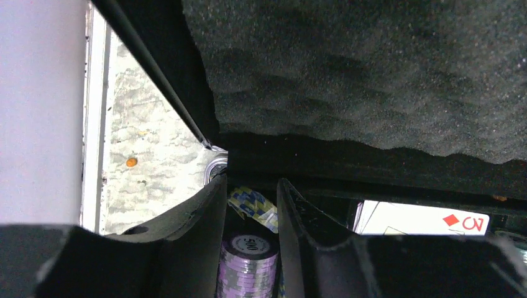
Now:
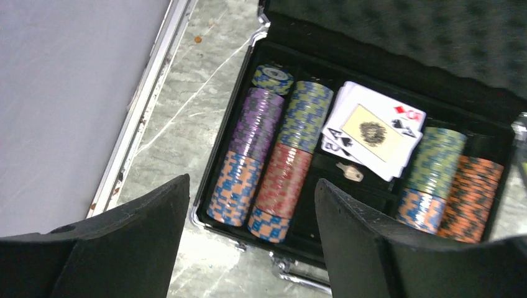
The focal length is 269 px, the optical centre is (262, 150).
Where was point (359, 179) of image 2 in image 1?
out of view
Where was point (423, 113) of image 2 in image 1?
[486, 216]
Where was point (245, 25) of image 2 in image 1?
hidden
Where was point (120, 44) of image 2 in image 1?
[13, 222]
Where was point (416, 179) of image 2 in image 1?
out of view
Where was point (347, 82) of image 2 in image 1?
[366, 199]
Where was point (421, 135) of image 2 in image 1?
hidden
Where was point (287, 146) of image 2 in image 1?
out of view
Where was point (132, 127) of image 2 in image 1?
hidden
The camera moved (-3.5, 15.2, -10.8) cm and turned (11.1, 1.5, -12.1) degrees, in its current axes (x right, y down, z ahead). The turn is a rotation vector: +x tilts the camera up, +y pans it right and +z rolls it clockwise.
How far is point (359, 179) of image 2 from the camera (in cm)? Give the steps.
Match in image 1: out of view, so can't triangulate
Depth ≈ 29.5 cm
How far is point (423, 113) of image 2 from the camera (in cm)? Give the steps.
Match in image 1: (486, 216)
Lens distortion: small
Without the rotation = (486, 216) rotated by (-11.1, -1.5, 12.1) degrees = (468, 322)
Parallax in y = 322 - 113 = 209 px
Pixels from centre = 322 - 150 = 172 px
Depth = (focal length * move down - pixels from centre * move ahead) / parallax = (269 * 15.2 - 172 * (-10.8)) / 209 = (4088.8 - (-1857.6)) / 209 = 5946.4 / 209 = 28.5 cm
